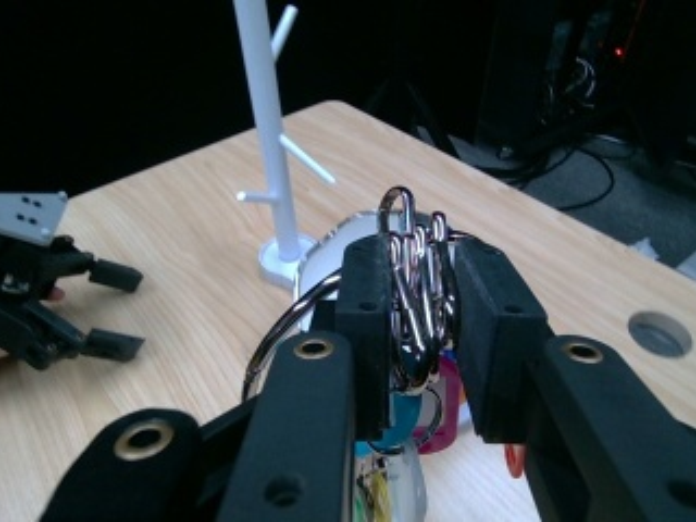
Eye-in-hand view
Please tell me the depth of point x=64, y=51 as seen from the camera. Answer in mm. Digits only. Answer: 913
Estimate the distance from the camera to point x=225, y=444. Answer in mm. Digits only. Answer: 66
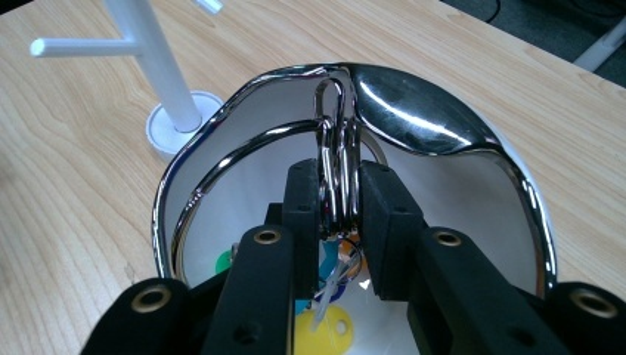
Please tell me the depth of point x=611, y=181 as seen from the camera. Answer in mm. Digits only. Answer: 211
Estimate the distance from the camera to point x=37, y=299. Answer in mm. Digits only. Answer: 184
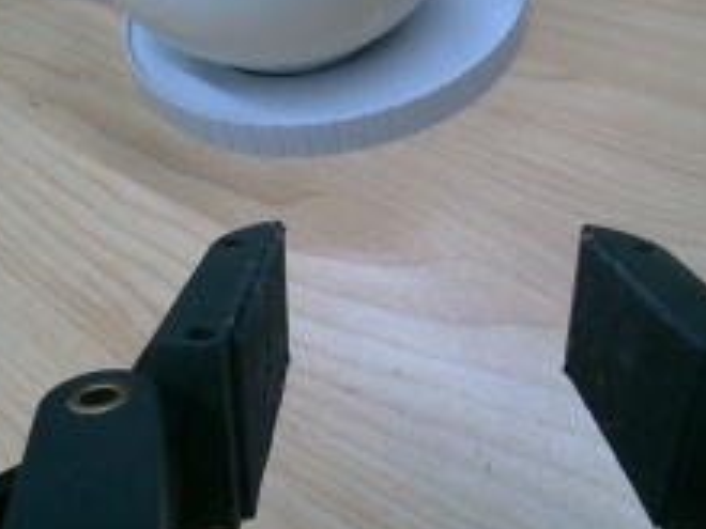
Please tell me the depth of point x=216, y=4 as seen from the camera. Answer in mm. Digits only. Answer: 208
Estimate the distance from the camera to point x=274, y=56. Answer in mm. Digits only. Answer: 230
